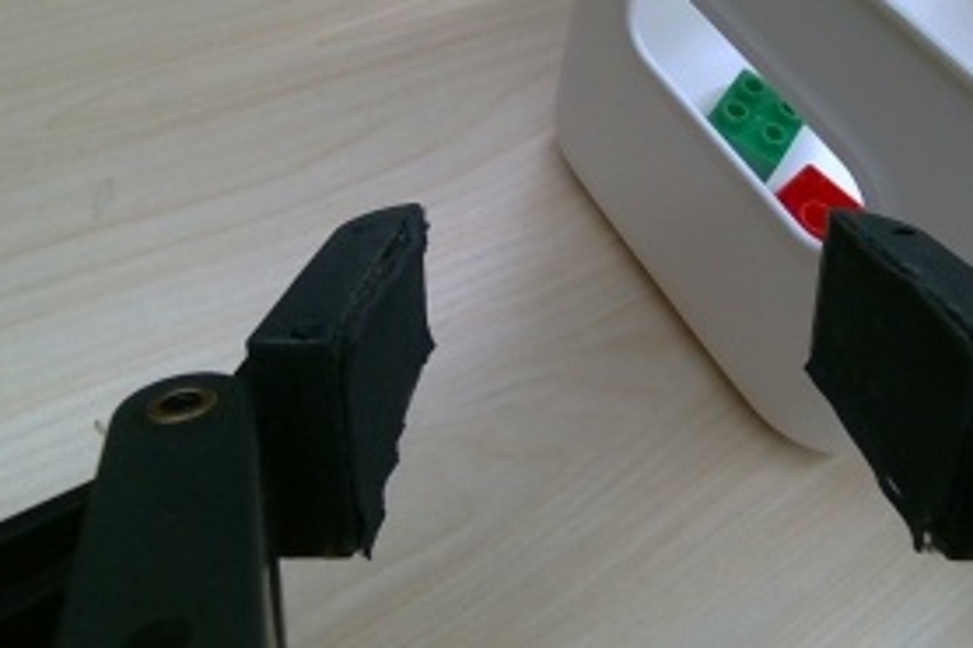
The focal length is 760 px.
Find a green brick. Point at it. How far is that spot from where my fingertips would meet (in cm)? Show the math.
Where the fingertips would meet: pixel (624, 278), depth ≈ 11.4 cm
Green brick: pixel (757, 124), depth ≈ 28.9 cm
Forward = object depth - fingertip depth = 28.9 - 11.4 = 17.5 cm
Right of the fingertips ≈ 6.6 cm
Down from the fingertips ≈ -4.7 cm
Total distance = sqrt(forward^2 + right^2 + down^2) = sqrt(17.5^2 + 6.6^2 + (-4.7)^2) = 19.3 cm
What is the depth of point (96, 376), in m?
0.221
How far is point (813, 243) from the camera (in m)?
0.178
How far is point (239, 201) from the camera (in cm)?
26.0
